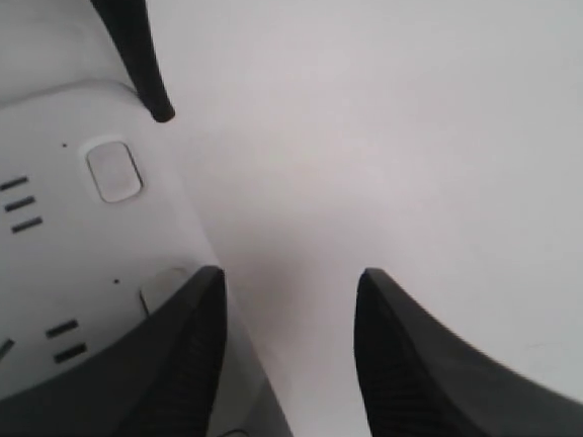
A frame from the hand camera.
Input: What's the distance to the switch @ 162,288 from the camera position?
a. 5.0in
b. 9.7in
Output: a
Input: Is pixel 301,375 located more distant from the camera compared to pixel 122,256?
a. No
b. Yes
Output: b
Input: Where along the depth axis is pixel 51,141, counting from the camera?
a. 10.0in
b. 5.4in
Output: b
